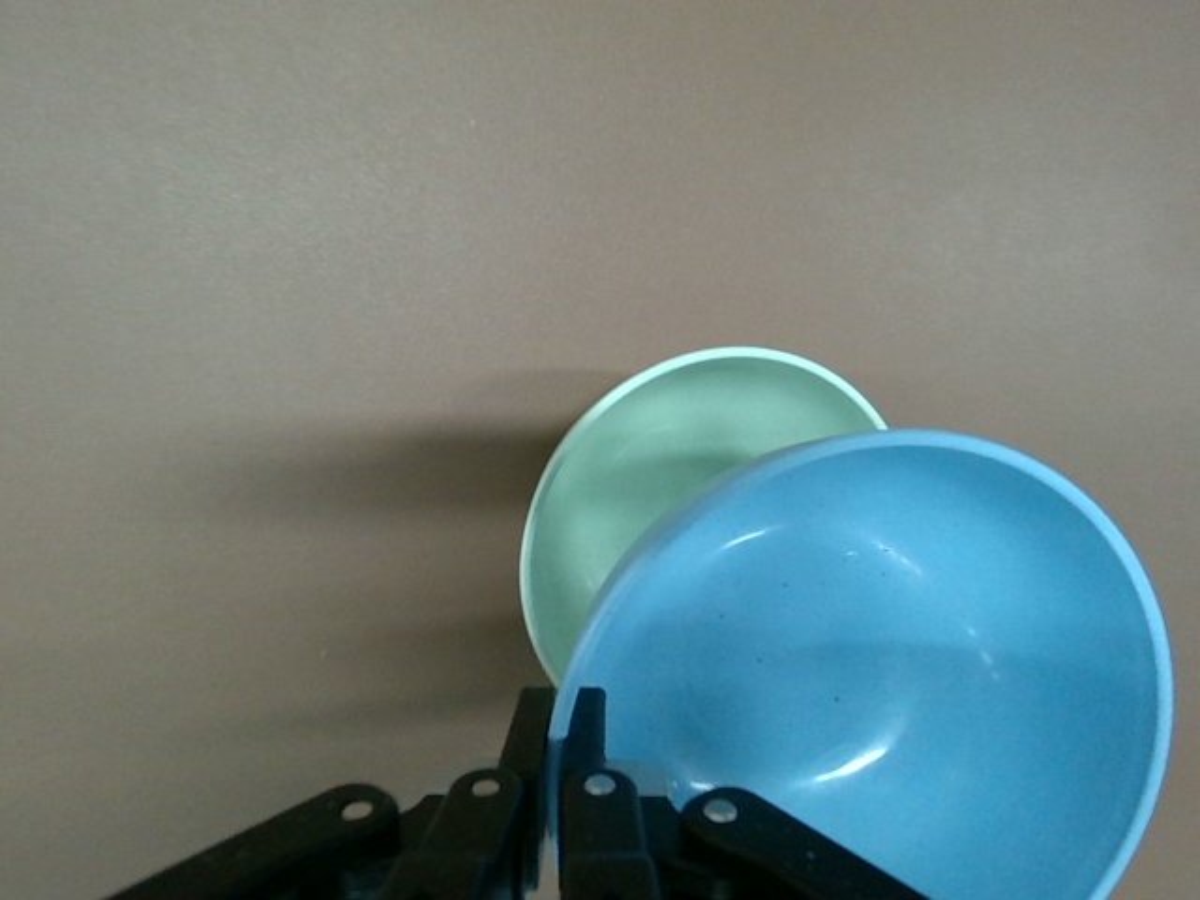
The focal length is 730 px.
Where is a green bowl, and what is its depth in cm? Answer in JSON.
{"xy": [702, 413], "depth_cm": 25.0}
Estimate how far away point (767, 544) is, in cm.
15.9
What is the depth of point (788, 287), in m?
0.27
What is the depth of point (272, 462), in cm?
24.0
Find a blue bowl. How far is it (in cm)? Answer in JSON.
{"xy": [893, 636], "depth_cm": 16.7}
